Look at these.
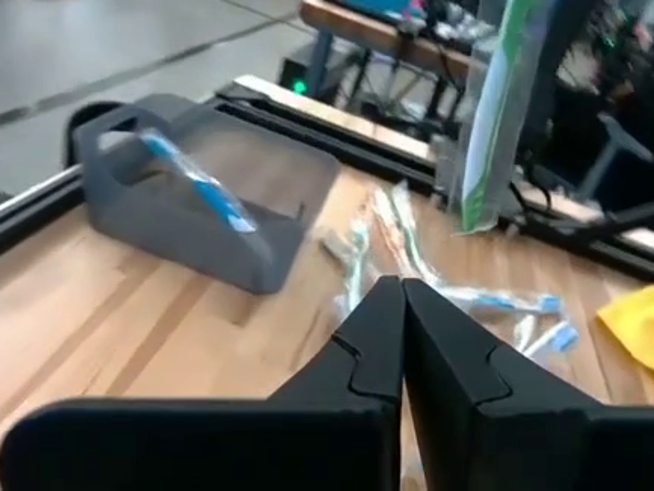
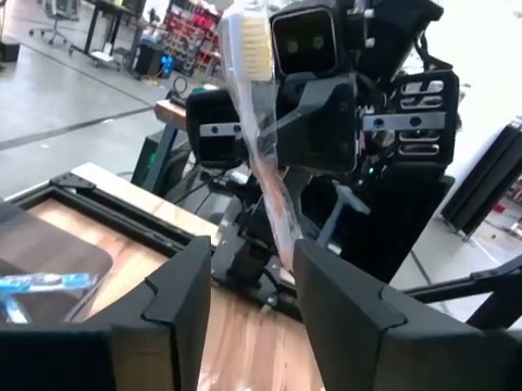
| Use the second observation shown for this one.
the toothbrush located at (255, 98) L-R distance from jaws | right: 0.4cm |
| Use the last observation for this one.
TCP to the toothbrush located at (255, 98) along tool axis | 5.8cm |
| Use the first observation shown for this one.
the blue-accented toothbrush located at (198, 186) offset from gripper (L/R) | left: 15.8cm |
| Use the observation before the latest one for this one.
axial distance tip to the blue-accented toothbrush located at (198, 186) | 34.1cm |
